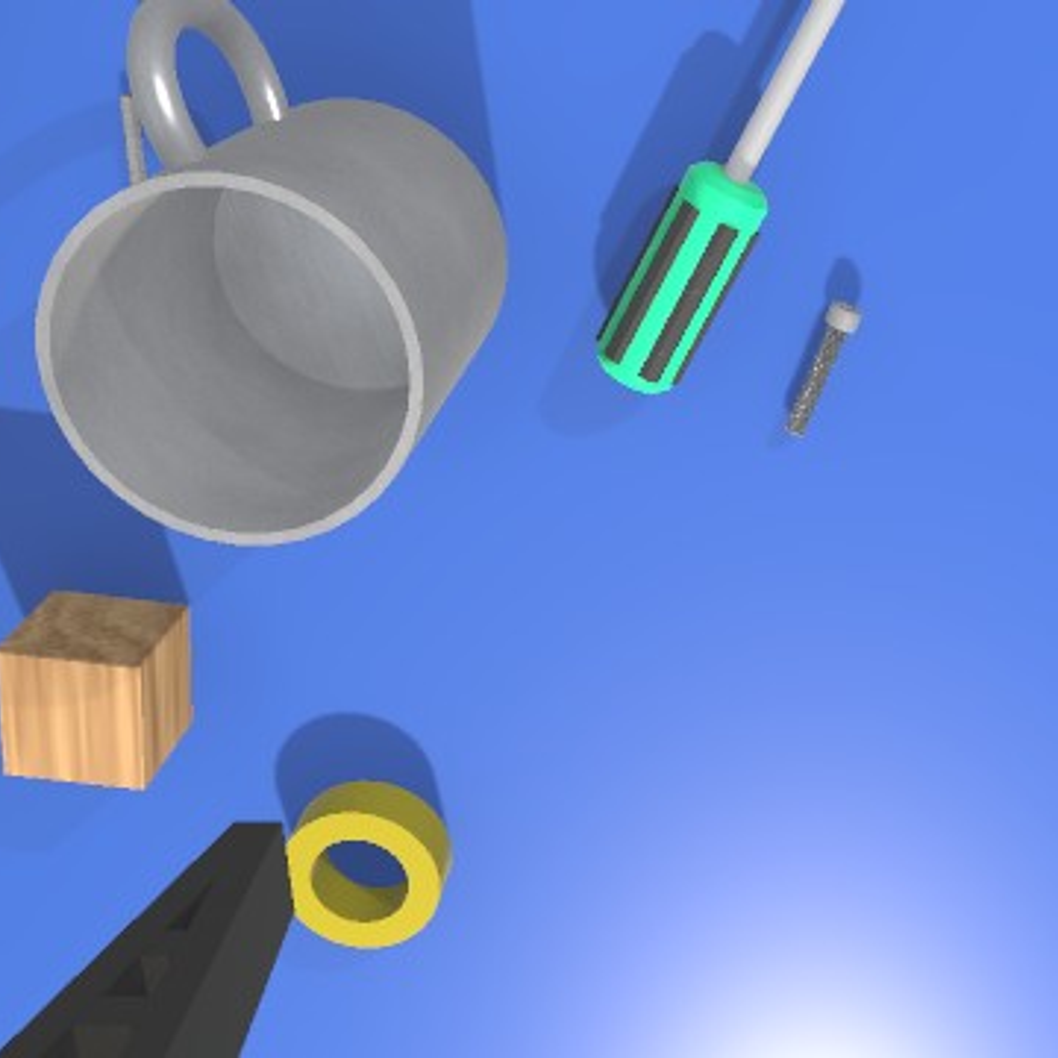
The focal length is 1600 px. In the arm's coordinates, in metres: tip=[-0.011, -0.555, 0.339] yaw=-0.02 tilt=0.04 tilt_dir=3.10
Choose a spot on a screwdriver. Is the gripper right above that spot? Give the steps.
Screwdriver: pixel (700, 239)
Spot straight below the gripper: (777, 192)
Error right in the image: about -0.021 m
Error up in the image: about -0.007 m
Image right, in the arm's axes = (cos(yaw), sin(yaw)) = (cos(-0.02), sin(-0.02)) = (1.000, -0.020)
Image up, in the arm's axes = (-sin(yaw), cos(yaw)) = (0.020, 1.000)
Move = error right * image right + error up * image up = -0.021 * (1.000, -0.020) + (-0.007) * (0.020, 1.000) = (-0.021, -0.007) m
New position = tip + move = (-0.011, -0.555) + (-0.021, -0.007) = (-0.032, -0.562) m
Distance to move = sqrt((-0.021)^2 + (-0.007)^2) = 0.022 m
Lined up (within 0.02 m)? 0.022 >= 0.02, so no
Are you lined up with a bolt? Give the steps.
Bolt: pixel (824, 360)
Spot straight below the gripper: (777, 192)
Error right in the image: about 0.013 m
Error up in the image: about -0.046 m
Image right, in the arm's axes = (cos(yaw), sin(yaw)) = (cos(-0.02), sin(-0.02)) = (1.000, -0.020)
Image up, in the arm's axes = (-sin(yaw), cos(yaw)) = (0.020, 1.000)
Move = error right * image right + error up * image up = 0.013 * (1.000, -0.020) + (-0.046) * (0.020, 1.000) = (0.012, -0.046) m
New position = tip + move = (-0.011, -0.555) + (0.012, -0.046) = (0.001, -0.601) m
Distance to move = sqrt(0.012^2 + (-0.046)^2) = 0.048 m
Lined up (within 0.02 m)? 0.048 >= 0.02, so no
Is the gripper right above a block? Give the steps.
Block: pixel (95, 689)
Spot straight below the gripper: (777, 192)
Error right in the image: about -0.198 m
Error up in the image: about -0.135 m
Image right, in the arm's axes = (cos(yaw), sin(yaw)) = (cos(-0.02), sin(-0.02)) = (1.000, -0.020)
Image up, in the arm's axes = (-sin(yaw), cos(yaw)) = (0.020, 1.000)
Move = error right * image right + error up * image up = -0.198 * (1.000, -0.020) + (-0.135) * (0.020, 1.000) = (-0.201, -0.131) m
New position = tip + move = (-0.011, -0.555) + (-0.201, -0.131) = (-0.212, -0.686) m
Distance to move = sqrt((-0.201)^2 + (-0.131)^2) = 0.240 m
Lined up (within 0.02 m)? 0.240 >= 0.02, so no
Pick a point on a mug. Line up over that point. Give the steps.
Mug: pixel (260, 307)
Spot straight below the gripper: (777, 192)
Error right in the image: about -0.148 m
Error up in the image: about -0.031 m
Image right, in the arm's axes = (cos(yaw), sin(yaw)) = (cos(-0.02), sin(-0.02)) = (1.000, -0.020)
Image up, in the arm's axes = (-sin(yaw), cos(yaw)) = (0.020, 1.000)
Move = error right * image right + error up * image up = -0.148 * (1.000, -0.020) + (-0.031) * (0.020, 1.000) = (-0.149, -0.028) m
New position = tip + move = (-0.011, -0.555) + (-0.149, -0.028) = (-0.160, -0.583) m
Distance to move = sqrt((-0.149)^2 + (-0.028)^2) = 0.152 m
Lined up before the move (within 0.02 m)? 0.152 >= 0.02, so no
